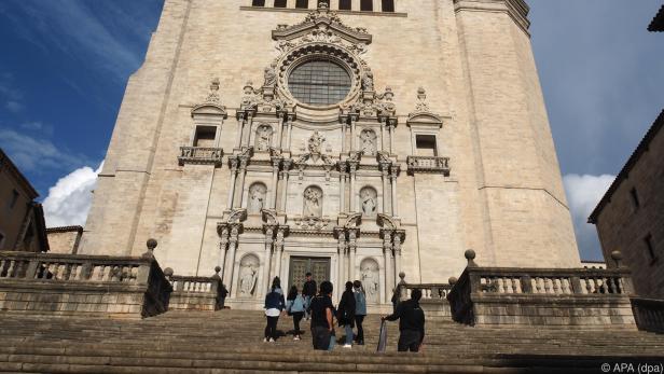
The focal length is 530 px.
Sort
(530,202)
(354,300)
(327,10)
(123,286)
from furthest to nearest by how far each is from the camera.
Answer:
(327,10) > (530,202) > (123,286) > (354,300)

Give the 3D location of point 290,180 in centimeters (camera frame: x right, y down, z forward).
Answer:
(-167, -26, 2116)

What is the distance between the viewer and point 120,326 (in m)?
10.4

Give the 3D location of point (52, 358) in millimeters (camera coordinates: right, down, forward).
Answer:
(-3626, 2222, 6820)

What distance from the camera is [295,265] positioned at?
19531 millimetres

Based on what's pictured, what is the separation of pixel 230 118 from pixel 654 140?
1759 centimetres

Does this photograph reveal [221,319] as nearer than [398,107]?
Yes

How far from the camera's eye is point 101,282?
481 inches

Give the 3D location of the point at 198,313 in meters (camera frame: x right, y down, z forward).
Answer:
(-3.61, 3.42, 14.28)

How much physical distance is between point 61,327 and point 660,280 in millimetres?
21178

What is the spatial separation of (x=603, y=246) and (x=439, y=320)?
673 inches

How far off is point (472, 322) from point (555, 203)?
11901 mm

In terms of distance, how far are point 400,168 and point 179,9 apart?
1386 centimetres

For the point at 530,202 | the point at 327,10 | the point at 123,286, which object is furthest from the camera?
the point at 327,10

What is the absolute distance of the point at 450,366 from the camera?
22.0ft

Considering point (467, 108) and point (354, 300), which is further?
point (467, 108)

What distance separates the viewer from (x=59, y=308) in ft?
39.4

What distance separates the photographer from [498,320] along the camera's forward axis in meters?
11.5

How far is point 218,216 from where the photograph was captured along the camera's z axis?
20.0m

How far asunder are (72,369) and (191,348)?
1549 mm

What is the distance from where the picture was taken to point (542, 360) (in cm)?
688

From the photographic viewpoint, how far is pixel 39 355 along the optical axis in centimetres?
700

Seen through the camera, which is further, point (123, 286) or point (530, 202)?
point (530, 202)
